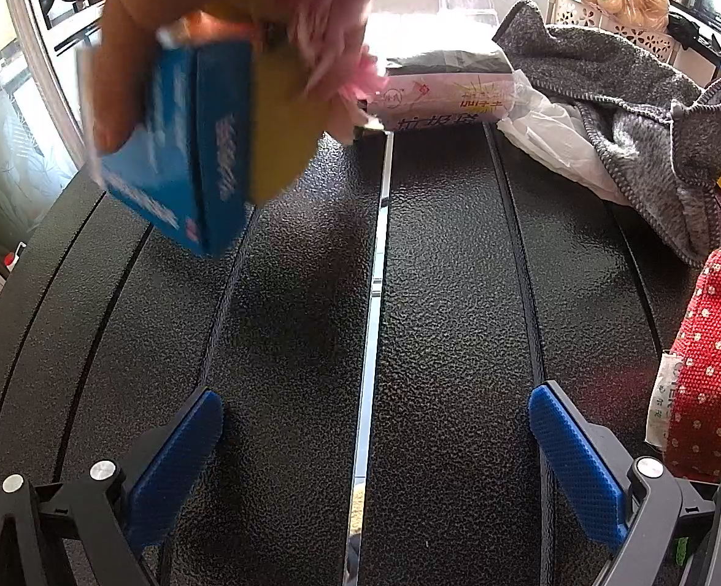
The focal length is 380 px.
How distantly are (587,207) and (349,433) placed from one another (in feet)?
0.521

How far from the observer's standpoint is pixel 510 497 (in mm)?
97

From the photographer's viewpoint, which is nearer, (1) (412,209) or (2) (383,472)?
(2) (383,472)

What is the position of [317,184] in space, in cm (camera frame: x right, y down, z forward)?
(-2.2, -5.4, 18.2)

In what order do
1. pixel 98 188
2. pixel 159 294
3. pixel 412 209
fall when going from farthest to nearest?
1. pixel 98 188
2. pixel 412 209
3. pixel 159 294

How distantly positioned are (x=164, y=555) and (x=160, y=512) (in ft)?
0.150

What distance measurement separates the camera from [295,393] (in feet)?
0.398

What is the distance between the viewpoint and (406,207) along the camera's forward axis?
169 mm

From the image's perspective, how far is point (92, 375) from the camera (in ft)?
0.412

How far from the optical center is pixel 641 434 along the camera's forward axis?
10.1cm

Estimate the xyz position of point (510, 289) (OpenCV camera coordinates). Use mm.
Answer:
(59, -1, 141)

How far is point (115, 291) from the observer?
0.150m

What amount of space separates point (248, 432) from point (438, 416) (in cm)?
6.2

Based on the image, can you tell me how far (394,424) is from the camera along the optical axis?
4.48 inches

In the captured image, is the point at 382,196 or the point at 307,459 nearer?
the point at 307,459

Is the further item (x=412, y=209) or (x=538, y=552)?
(x=412, y=209)

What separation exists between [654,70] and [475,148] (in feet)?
0.497

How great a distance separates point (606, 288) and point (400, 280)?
0.296 feet

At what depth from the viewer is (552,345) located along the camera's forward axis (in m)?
0.125

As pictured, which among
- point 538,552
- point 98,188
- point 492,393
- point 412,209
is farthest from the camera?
point 98,188

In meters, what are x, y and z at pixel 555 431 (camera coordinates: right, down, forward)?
(0.054, 0.039, 0.091)

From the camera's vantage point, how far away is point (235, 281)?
14.9 centimetres

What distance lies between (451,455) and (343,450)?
3.3 centimetres
